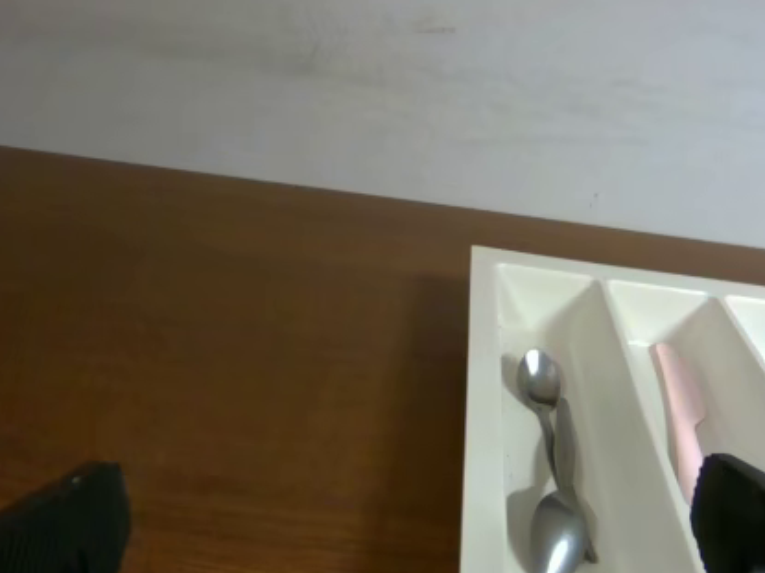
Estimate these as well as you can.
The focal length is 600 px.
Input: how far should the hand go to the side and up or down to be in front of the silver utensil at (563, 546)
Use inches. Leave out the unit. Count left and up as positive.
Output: -2.7, -6.1
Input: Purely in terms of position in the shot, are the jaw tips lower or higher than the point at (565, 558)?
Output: higher
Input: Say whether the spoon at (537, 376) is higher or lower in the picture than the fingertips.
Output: higher
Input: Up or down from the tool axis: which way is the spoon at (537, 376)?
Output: down
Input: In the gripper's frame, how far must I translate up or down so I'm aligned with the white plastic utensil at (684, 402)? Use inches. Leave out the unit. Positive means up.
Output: -6.6
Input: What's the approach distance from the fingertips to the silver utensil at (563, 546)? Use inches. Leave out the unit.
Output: 4.7
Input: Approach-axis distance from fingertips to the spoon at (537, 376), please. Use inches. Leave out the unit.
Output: 9.1
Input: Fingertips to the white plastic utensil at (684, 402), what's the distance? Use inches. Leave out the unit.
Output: 13.3
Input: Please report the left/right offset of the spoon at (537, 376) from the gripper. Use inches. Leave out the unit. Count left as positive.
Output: -2.9
